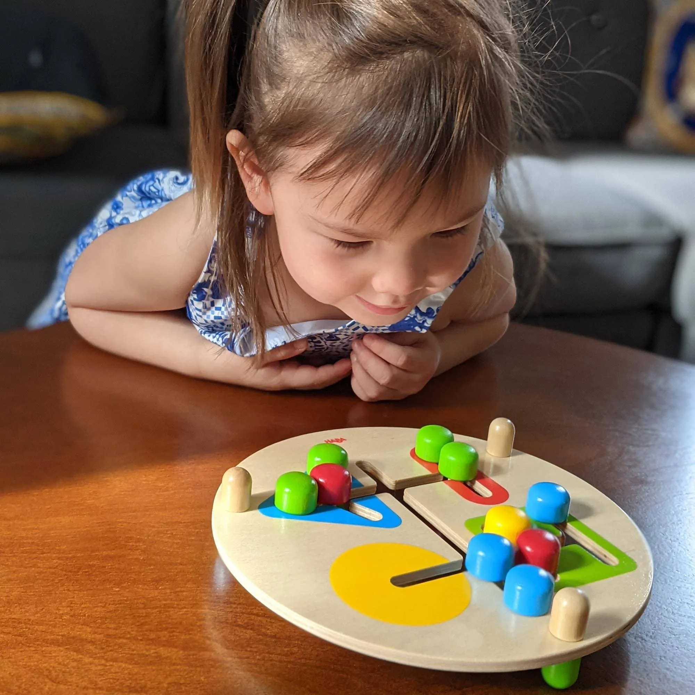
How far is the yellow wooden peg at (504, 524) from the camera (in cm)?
52.4
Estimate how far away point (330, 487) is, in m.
0.561
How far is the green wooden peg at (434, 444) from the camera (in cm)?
63.3
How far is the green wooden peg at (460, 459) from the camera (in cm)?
60.2
